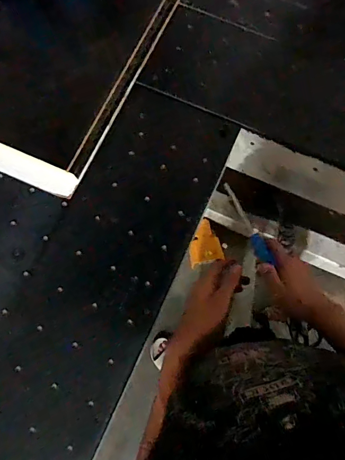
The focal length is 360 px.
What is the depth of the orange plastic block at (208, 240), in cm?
161.3
